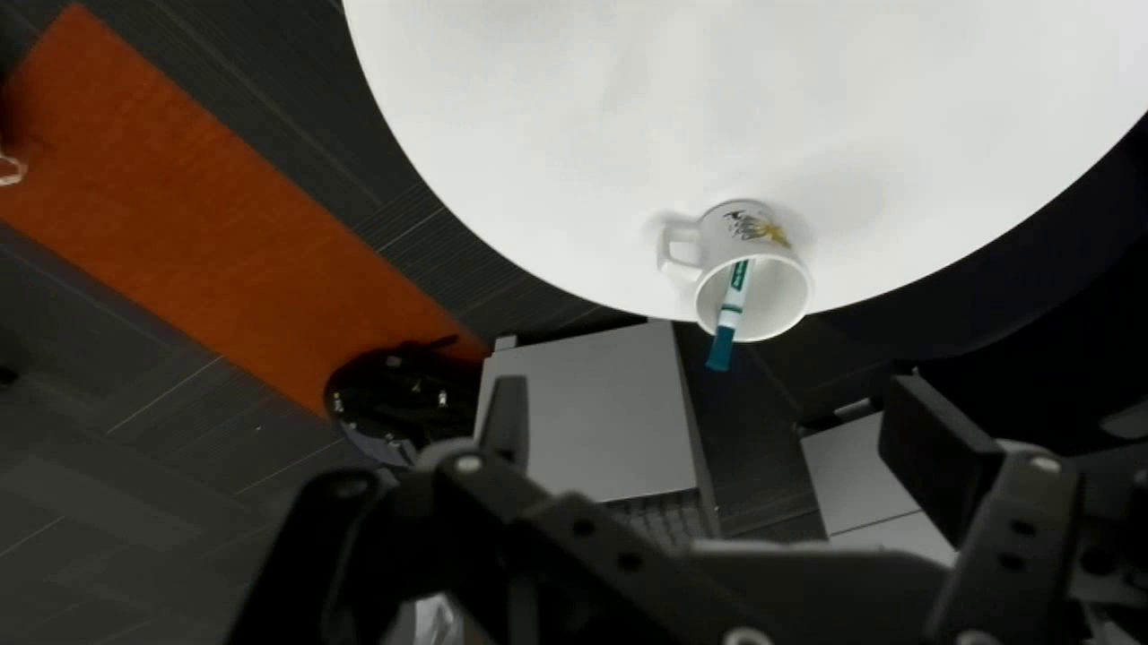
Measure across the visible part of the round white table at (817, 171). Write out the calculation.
True size ≈ 55.7 cm
Endpoints: (417, 171), (1087, 171)
Size in pixels = 1087 − 417 = 670 px
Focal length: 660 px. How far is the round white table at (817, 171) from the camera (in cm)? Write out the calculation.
Depth = focal length × true size ÷ size in pixels = 660 × 55.7 ÷ 670 = 54.9 cm
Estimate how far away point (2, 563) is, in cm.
271.1
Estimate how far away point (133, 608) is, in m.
3.044
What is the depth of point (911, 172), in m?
0.552
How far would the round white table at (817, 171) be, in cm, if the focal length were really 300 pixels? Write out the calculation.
Depth = focal length × true size ÷ size in pixels = 300 × 55.7 ÷ 670 = 24.9 cm
